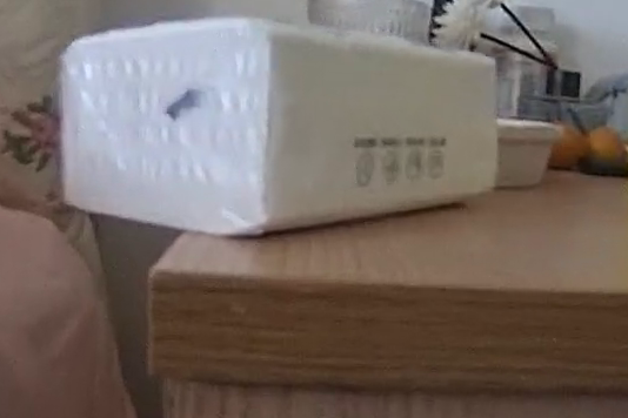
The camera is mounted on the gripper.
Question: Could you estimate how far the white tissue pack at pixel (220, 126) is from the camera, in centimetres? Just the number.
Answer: 23.3

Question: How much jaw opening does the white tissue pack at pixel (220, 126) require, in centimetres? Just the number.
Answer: 5.5

